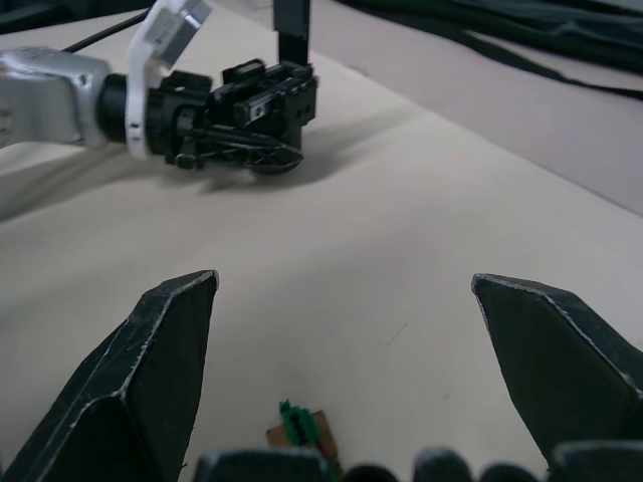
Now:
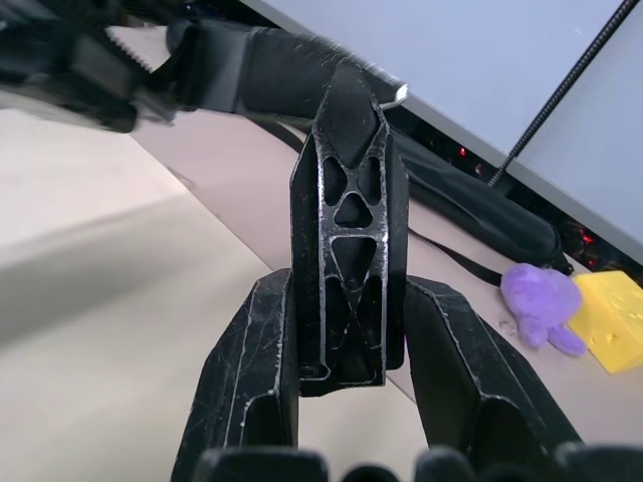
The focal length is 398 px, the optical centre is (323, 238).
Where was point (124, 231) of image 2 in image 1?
[328, 108]
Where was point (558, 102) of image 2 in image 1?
out of view
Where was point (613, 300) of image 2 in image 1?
out of view
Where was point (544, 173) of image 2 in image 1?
out of view
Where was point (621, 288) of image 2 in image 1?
out of view
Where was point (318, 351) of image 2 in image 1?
moved
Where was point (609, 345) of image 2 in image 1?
out of view
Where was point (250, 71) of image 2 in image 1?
out of view
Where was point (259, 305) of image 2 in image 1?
on the gripper
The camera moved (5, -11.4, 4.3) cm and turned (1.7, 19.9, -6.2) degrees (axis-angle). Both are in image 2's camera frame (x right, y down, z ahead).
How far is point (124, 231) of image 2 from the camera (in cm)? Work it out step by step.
In image 1: (328, 108)
Lens distortion: small
With the camera's turn undone = (328, 108) rotated by (-1.7, -19.9, 6.2) degrees = (200, 108)
Disparity in y = 108 - 231 = -123 px
Pixels from centre = 108 - 238 = -130 px
Depth = (focal length * move down - pixels from centre * move ahead) / disparity = (398 * (-11.4) - (-130) * 4.3) / (-123) = (-4537.2 - (-559)) / (-123) = -3978.2 / (-123) = 32.3 cm
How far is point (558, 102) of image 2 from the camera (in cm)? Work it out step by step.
In image 1: out of view, so can't triangulate
Depth ≈ 61.3 cm
